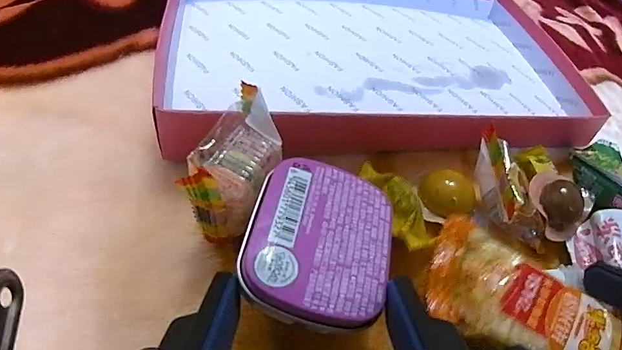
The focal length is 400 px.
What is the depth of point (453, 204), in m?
0.171
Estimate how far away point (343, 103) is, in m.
0.215
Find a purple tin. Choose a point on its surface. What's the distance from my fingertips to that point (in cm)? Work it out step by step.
Where the fingertips would meet: at (308, 286), depth ≈ 13.1 cm
Purple tin: at (312, 261), depth ≈ 11.6 cm
Ahead = object depth - fingertip depth = 11.6 - 13.1 = -1.5 cm
Right of the fingertips ≈ 0.1 cm
Down from the fingertips ≈ -1.2 cm
Straight-line distance = √(ahead² + right² + down²) = √((-1.5)² + 0.1² + (-1.2)²) = 1.9 cm
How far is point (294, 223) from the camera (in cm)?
12.3
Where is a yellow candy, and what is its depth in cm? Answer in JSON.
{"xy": [445, 191], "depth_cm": 17.2}
